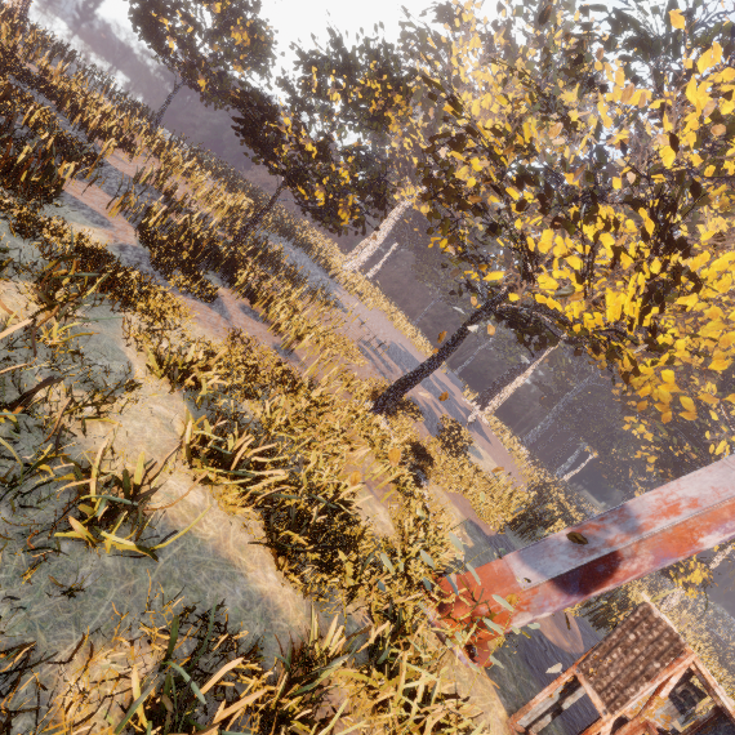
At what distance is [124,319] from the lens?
9010 millimetres

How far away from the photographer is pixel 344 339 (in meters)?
22.3

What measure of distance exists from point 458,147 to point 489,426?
33096 mm

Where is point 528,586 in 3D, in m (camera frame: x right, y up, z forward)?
(3.92, -5.35, 10.29)

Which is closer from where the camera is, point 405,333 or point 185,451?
point 185,451

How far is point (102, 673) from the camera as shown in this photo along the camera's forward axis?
4.22 metres

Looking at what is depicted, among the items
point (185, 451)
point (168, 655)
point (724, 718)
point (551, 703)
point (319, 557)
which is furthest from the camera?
point (724, 718)

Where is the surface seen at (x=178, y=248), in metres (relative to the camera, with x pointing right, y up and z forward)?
(-7.41, 4.68, 15.92)

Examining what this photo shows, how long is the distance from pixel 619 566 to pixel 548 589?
174cm

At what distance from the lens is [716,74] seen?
12.0 metres

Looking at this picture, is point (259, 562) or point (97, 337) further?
point (97, 337)

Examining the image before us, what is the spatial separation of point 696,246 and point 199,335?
1399 centimetres

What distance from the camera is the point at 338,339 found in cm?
2248

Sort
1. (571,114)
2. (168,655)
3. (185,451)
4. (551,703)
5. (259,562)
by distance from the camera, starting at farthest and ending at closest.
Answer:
(571,114)
(551,703)
(185,451)
(259,562)
(168,655)

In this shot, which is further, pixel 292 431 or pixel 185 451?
pixel 292 431

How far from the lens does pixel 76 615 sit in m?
4.46

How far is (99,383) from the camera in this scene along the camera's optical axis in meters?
6.84

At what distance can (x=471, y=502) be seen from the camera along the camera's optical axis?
62.3ft

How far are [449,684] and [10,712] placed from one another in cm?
679

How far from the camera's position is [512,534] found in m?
20.5

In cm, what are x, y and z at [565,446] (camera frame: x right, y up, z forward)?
(3195, -1280, 6778)

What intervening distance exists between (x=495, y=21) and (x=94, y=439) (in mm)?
54495

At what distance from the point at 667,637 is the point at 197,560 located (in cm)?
879
